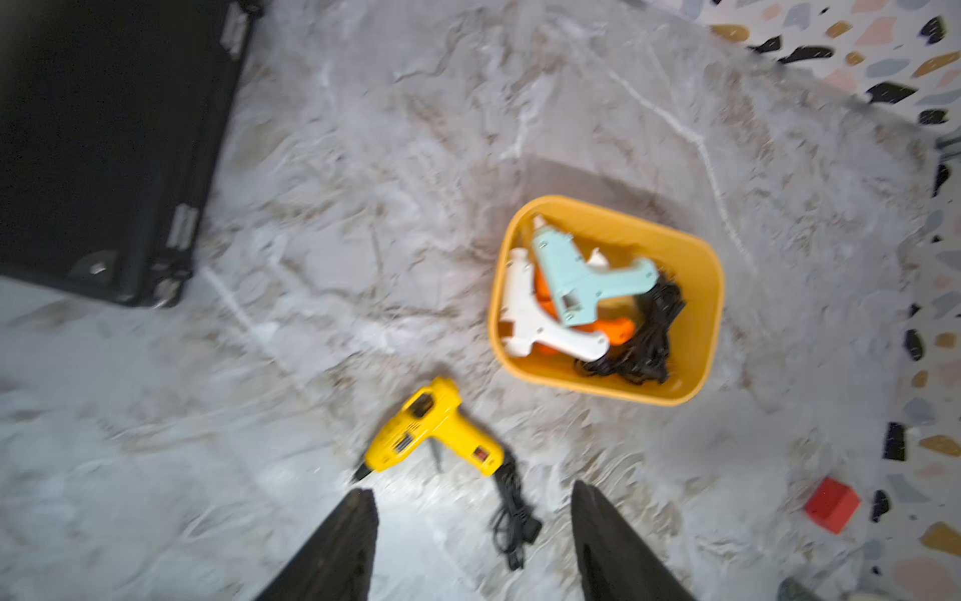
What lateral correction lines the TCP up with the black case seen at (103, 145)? 0.270 m left
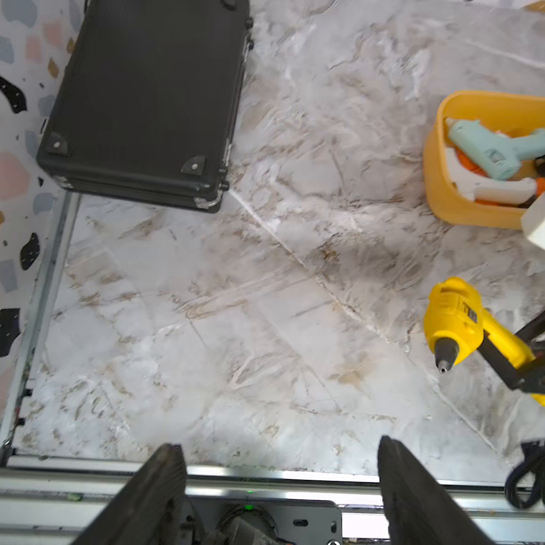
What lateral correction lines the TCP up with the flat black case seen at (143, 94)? 0.166 m left
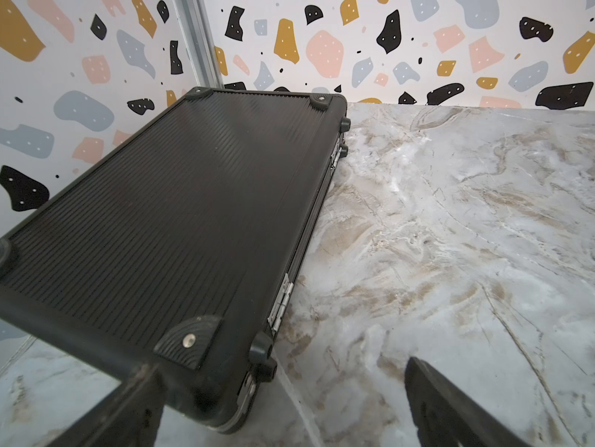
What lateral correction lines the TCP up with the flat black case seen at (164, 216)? 0.087 m left
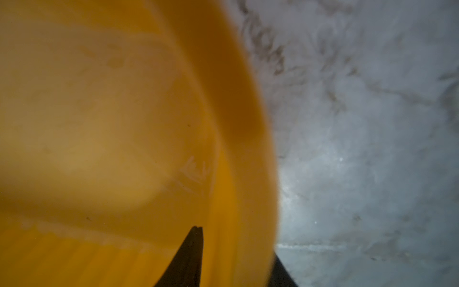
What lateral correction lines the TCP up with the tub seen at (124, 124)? 0.057 m left
